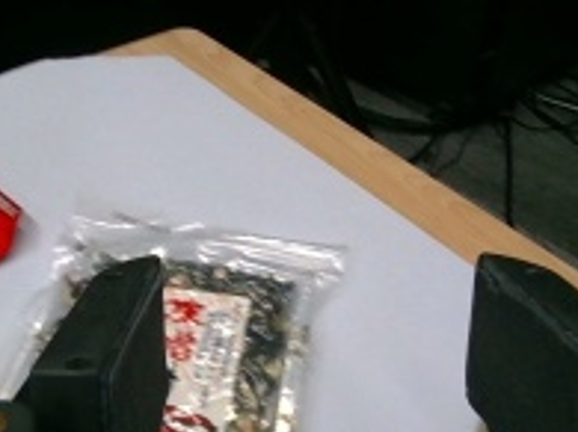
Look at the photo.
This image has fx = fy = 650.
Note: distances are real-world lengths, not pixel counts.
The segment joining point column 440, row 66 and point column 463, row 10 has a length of 16.0 cm.
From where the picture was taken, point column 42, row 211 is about 47.8 cm away.
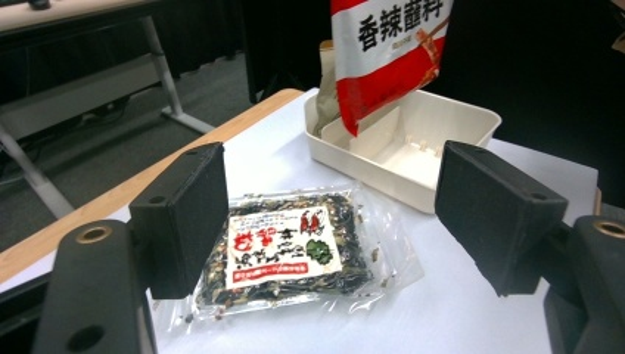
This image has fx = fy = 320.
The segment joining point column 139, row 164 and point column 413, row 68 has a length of 157.6 cm.
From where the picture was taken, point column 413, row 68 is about 36.0 cm away.
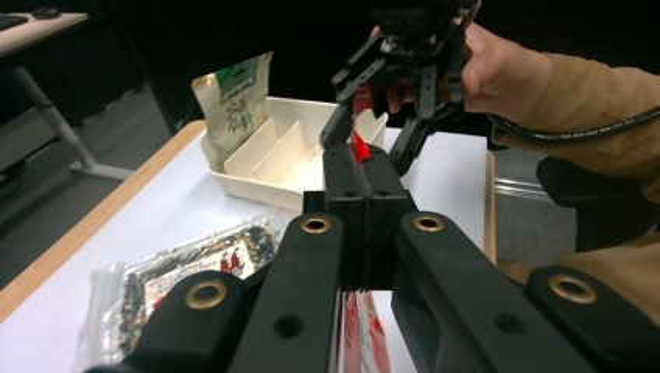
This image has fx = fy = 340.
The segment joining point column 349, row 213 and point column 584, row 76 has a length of 32.6 cm.
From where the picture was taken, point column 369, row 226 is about 8.8 cm away.
